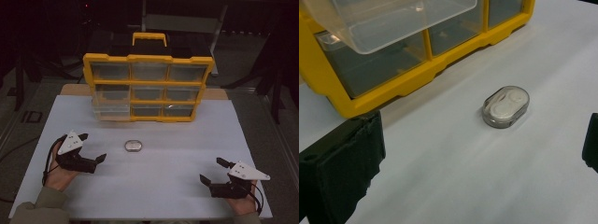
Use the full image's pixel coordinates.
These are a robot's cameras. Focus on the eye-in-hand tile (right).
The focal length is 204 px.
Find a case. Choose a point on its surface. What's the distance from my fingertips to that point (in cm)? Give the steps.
Where the fingertips would meet: pixel (481, 125), depth ≈ 11.4 cm
Case: pixel (505, 106), depth ≈ 23.6 cm
Ahead = object depth - fingertip depth = 23.6 - 11.4 = 12.2 cm
Right of the fingertips ≈ 3.9 cm
Down from the fingertips ≈ -1.4 cm
Distance = sqrt(ahead^2 + right^2 + down^2) = sqrt(12.2^2 + 3.9^2 + (-1.4)^2) = 12.9 cm
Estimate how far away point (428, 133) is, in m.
0.233
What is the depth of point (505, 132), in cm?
23.1
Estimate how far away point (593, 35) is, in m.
0.389
